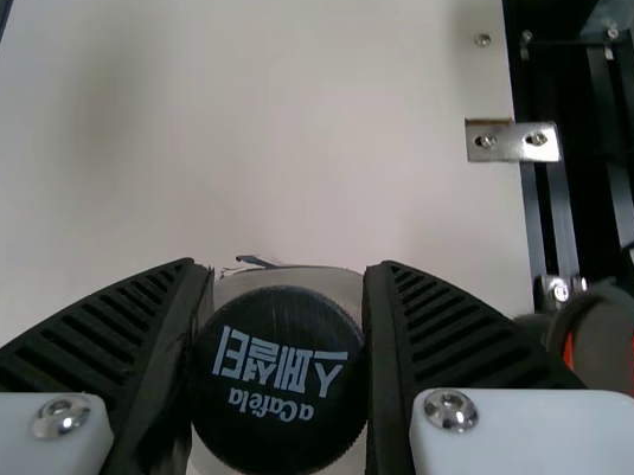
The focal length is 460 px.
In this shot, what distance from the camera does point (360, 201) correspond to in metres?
0.356

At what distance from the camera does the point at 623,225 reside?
1.102ft

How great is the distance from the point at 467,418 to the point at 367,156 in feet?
1.033

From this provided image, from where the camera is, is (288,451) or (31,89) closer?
(288,451)

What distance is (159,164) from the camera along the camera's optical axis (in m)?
0.382

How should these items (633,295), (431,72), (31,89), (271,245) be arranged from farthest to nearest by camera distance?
(31,89), (431,72), (271,245), (633,295)

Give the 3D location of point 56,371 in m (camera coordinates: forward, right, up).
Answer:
(0.082, -0.046, -0.024)

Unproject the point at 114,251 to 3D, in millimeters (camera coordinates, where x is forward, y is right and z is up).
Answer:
(362, -159, -11)

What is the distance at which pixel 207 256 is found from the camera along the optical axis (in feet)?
1.162

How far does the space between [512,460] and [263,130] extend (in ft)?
1.148

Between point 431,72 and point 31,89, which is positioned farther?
point 31,89

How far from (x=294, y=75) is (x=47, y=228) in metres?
0.240

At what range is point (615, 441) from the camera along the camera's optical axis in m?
0.062

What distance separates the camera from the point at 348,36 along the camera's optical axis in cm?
40.2

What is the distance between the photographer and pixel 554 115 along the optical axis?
0.370 meters

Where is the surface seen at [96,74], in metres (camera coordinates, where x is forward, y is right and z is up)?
(0.416, -0.200, 0.149)

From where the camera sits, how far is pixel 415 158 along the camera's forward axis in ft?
1.192

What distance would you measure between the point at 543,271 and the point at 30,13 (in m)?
0.519

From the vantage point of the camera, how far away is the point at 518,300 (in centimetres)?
32.4

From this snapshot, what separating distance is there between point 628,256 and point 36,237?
454 millimetres

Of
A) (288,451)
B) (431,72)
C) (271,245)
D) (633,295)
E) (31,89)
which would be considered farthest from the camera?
(31,89)

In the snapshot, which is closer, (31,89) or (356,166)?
(356,166)

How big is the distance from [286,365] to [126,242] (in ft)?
0.997
